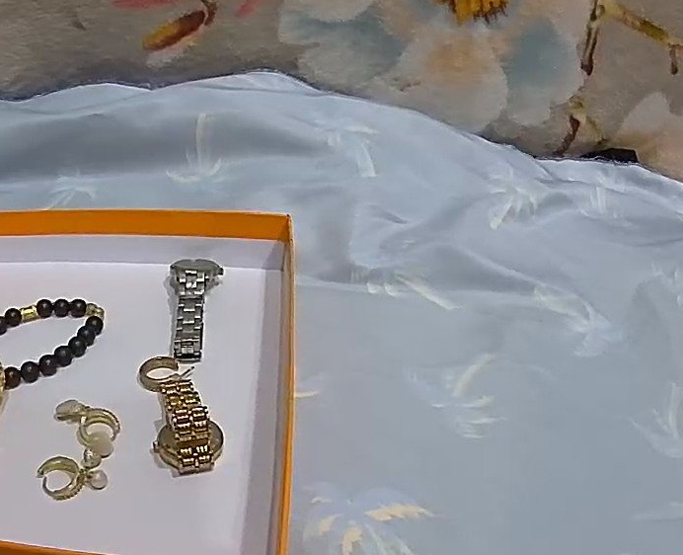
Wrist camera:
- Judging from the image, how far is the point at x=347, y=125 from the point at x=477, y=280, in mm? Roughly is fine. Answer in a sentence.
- The Euclidean distance from the point at x=347, y=125 to the point at x=477, y=280 measures 118 millimetres.
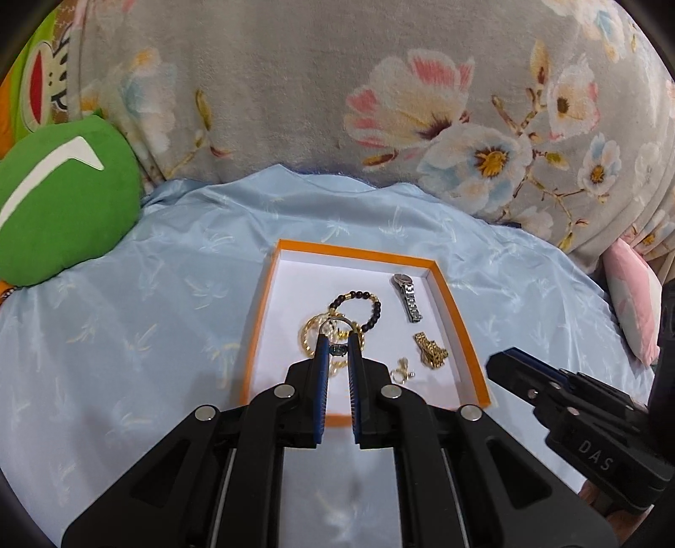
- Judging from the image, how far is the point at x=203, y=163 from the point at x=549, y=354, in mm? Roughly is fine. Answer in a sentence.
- The Euclidean distance from the point at x=203, y=163 to the point at x=549, y=354 measures 619 millimetres.
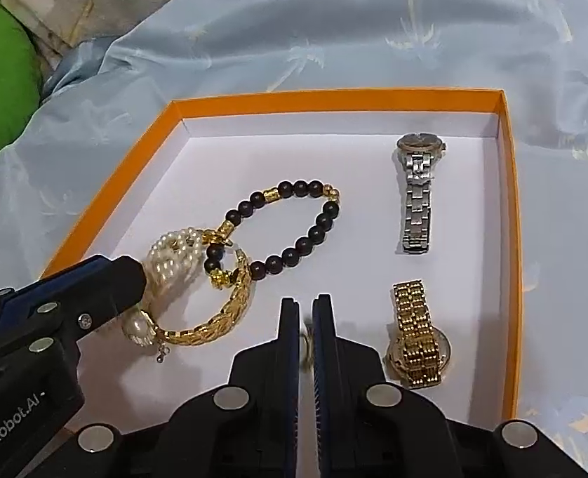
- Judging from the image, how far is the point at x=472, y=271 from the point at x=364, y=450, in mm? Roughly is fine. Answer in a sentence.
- The Euclidean distance from the point at x=472, y=271 to the point at x=364, y=450 measures 118 millimetres.
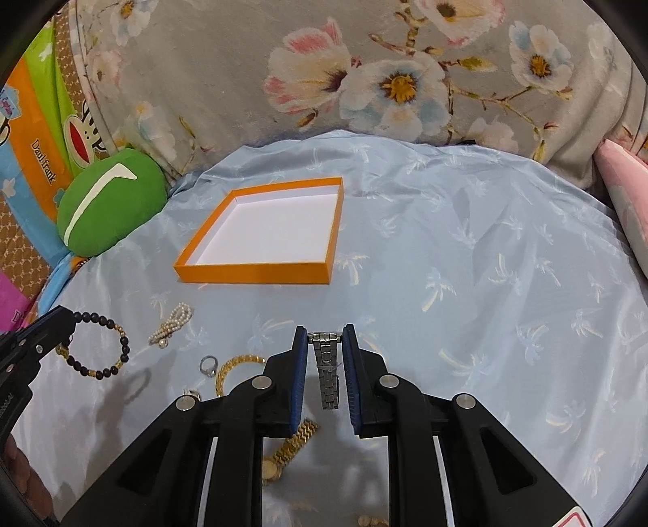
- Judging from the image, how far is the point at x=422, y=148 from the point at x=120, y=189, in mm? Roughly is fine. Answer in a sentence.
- The Euclidean distance from the point at x=422, y=148 to the point at x=120, y=189 measures 698 millimetres.
